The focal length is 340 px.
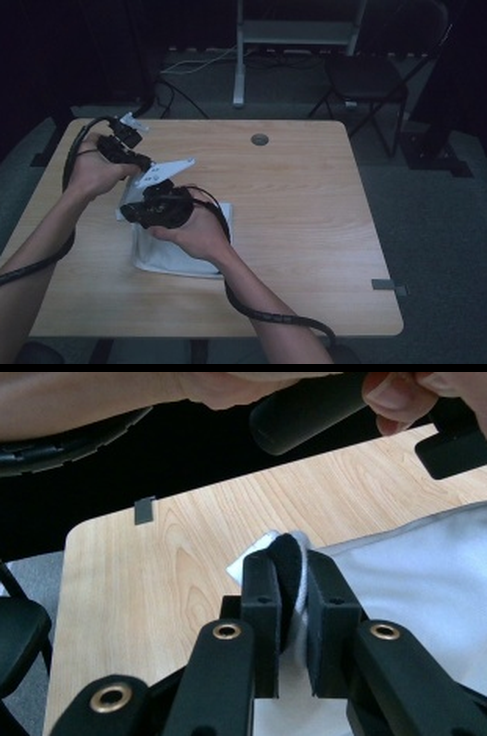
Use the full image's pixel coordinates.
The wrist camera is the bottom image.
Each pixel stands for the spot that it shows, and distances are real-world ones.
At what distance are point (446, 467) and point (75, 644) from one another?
11.51 inches

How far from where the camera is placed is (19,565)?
1398mm

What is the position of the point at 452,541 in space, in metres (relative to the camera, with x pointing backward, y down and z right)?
(-0.101, -0.004, 0.063)

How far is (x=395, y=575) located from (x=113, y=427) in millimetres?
109

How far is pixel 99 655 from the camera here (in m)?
0.278

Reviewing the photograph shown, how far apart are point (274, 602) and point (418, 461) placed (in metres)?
0.404

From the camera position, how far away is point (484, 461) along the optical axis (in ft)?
0.393

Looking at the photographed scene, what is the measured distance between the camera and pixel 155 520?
39.0cm

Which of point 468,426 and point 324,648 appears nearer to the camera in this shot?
point 324,648

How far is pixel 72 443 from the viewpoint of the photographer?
123mm

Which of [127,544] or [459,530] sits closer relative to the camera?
[459,530]

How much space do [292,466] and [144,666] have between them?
29.4cm

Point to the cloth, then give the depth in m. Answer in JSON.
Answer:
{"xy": [472, 579], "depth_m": 0.095}

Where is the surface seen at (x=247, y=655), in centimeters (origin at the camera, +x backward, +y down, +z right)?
(-6.2, 1.9, 0.1)

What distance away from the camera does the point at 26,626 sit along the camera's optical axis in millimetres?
300

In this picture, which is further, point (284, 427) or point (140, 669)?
point (140, 669)

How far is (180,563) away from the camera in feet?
1.107

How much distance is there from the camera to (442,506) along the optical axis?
340mm
